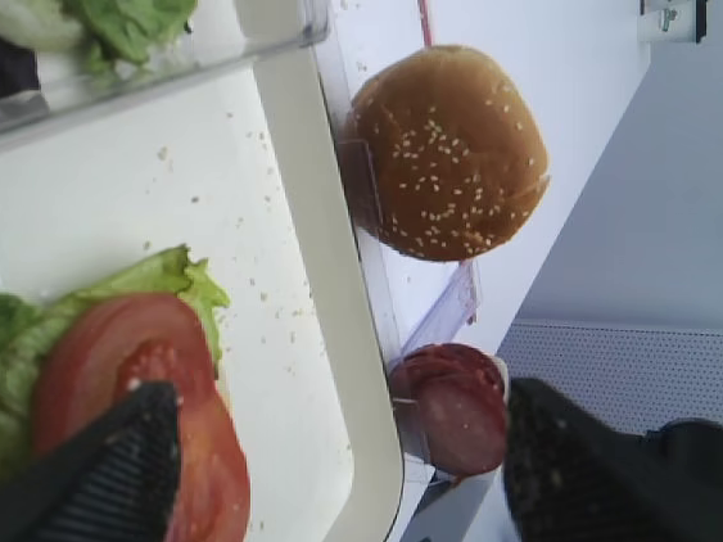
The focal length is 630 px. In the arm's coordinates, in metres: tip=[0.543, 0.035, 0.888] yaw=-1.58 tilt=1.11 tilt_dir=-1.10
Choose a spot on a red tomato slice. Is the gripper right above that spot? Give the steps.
Red tomato slice: pixel (141, 337)
Spot straight below the gripper: (21, 395)
Error right in the image: about 0.011 m
Error up in the image: about 0.015 m
Image right, in the arm's axes = (cos(yaw), sin(yaw)) = (cos(-1.58), sin(-1.58)) = (-0.009, -1.000)
Image up, in the arm's axes = (-sin(yaw), cos(yaw)) = (1.000, -0.009)
Move = error right * image right + error up * image up = 0.011 * (-0.009, -1.000) + 0.015 * (1.000, -0.009) = (0.015, -0.011) m
Target = tip + move = (0.543, 0.035) + (0.015, -0.011) = (0.558, 0.024) m
Distance to move = sqrt(0.015^2 + (-0.011)^2) = 0.019 m
Lined up (within 0.02 m)? 0.019 < 0.02, so yes
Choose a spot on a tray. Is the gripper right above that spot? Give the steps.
Tray: pixel (36, 218)
Spot straight below the gripper: (21, 395)
Error right in the image: about 0.002 m
Error up in the image: about 0.047 m
Image right, in the arm's axes = (cos(yaw), sin(yaw)) = (cos(-1.58), sin(-1.58)) = (-0.009, -1.000)
Image up, in the arm's axes = (-sin(yaw), cos(yaw)) = (1.000, -0.009)
Move = error right * image right + error up * image up = 0.002 * (-0.009, -1.000) + 0.047 * (1.000, -0.009) = (0.047, -0.002) m
Target = tip + move = (0.543, 0.035) + (0.047, -0.002) = (0.590, 0.033) m
Distance to move = sqrt(0.047^2 + (-0.002)^2) = 0.047 m
Lined up (within 0.02 m)? 0.047 >= 0.02, so no
